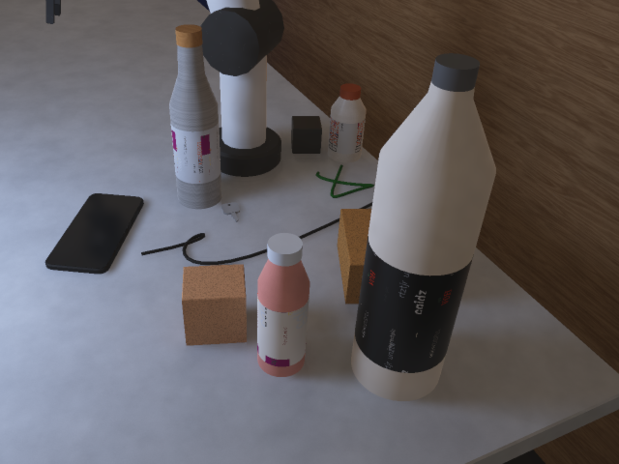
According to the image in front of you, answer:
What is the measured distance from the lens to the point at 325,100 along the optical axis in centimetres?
169.3

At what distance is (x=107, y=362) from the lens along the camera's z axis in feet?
1.909

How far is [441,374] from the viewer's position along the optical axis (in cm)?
59.4

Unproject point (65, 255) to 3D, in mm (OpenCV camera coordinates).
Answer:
(-286, 28, 695)

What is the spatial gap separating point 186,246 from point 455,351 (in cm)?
33.6

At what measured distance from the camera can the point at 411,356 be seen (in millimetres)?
528

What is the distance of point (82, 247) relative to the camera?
0.708 meters

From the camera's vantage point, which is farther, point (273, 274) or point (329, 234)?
point (329, 234)

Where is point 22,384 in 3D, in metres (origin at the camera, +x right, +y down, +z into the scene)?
(-0.269, 0.143, 0.555)

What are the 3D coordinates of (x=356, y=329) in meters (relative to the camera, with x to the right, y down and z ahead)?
(0.044, 0.091, 0.566)

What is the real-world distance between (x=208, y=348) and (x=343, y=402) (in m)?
0.147

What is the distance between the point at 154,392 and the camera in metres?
0.556

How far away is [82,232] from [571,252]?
775mm

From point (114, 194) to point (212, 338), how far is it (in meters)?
0.303

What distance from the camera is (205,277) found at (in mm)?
593

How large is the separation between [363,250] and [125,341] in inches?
10.47

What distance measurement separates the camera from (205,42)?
0.771 m

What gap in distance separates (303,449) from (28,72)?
0.953 meters

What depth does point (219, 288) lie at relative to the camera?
22.91 inches

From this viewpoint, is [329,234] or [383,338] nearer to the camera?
[383,338]
